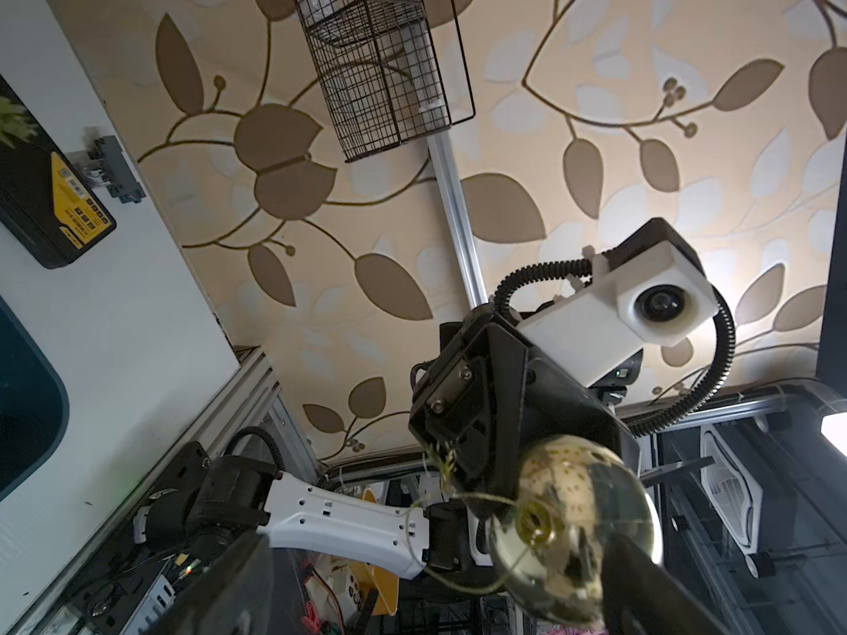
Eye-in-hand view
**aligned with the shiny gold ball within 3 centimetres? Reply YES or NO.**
NO.

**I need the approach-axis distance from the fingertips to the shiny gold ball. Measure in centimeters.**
About 3.1 centimetres.

